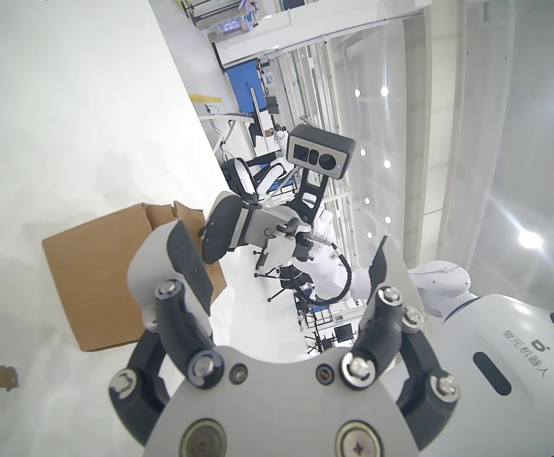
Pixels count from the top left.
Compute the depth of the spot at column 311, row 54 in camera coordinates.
Roughly 506.8 centimetres.
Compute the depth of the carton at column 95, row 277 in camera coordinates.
Roughly 13.0 centimetres.
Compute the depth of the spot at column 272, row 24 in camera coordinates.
Roughly 390.1 centimetres.
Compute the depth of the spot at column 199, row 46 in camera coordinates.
Roughly 350.8 centimetres.
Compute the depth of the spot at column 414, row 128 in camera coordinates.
Roughly 423.3 centimetres.
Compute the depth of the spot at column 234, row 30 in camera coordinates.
Roughly 402.9 centimetres.
